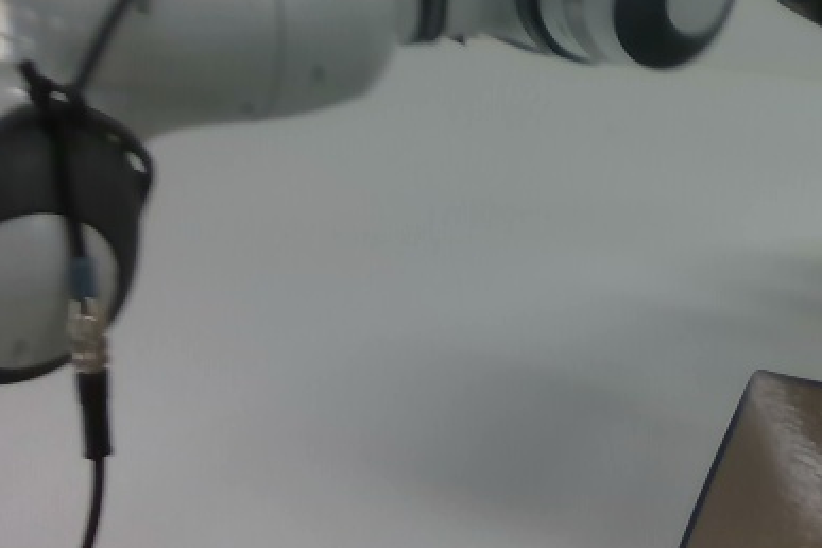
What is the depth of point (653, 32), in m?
0.748
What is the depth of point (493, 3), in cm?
82.0
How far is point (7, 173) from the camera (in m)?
0.510
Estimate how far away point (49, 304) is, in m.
0.513
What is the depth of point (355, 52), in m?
0.625
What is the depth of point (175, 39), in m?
0.575
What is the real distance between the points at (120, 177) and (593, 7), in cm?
30.8
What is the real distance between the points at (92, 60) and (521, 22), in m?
0.318
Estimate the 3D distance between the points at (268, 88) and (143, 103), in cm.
5.9
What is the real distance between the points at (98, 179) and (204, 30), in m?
0.085
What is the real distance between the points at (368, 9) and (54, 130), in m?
0.158
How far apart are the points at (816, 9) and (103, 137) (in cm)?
50.0
